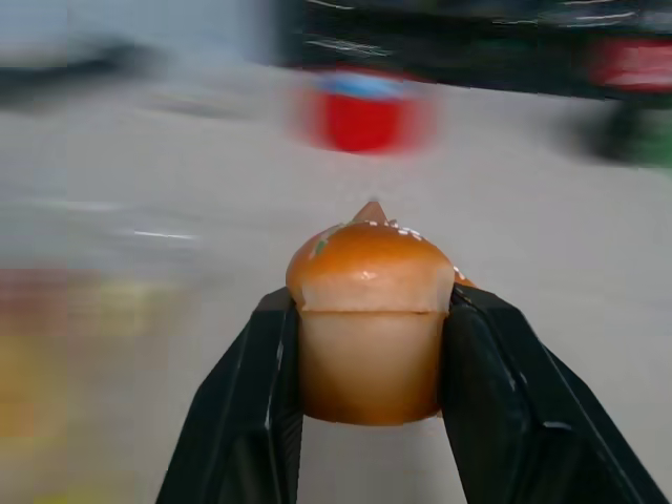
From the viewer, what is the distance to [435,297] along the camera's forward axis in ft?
0.25

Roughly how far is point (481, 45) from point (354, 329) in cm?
93.3

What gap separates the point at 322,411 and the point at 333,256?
2.8cm

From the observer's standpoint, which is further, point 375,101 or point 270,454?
point 375,101

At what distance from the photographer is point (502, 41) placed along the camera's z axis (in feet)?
2.72

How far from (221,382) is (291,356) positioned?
13mm

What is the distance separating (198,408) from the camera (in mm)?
62

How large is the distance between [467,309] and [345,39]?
2.867ft

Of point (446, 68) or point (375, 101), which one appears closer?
point (375, 101)

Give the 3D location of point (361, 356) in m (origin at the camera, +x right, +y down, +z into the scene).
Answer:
(0.005, 0.018, 0.072)

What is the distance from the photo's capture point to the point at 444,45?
84.4 cm

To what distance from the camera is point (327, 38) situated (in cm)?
81.7

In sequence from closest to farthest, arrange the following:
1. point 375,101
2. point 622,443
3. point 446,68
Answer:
point 622,443 < point 375,101 < point 446,68

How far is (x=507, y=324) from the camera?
0.07m

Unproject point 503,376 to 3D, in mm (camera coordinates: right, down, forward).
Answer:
(26, 19, 62)

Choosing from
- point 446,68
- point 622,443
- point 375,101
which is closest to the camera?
point 622,443

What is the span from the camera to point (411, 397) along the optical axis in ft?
0.24

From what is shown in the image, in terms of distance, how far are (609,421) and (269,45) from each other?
911mm

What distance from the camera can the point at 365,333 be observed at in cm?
7.2

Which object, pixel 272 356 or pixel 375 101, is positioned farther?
pixel 375 101

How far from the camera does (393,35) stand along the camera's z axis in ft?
2.73

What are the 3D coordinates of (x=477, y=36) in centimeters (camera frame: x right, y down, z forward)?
(30.4, -44.9, 84.2)
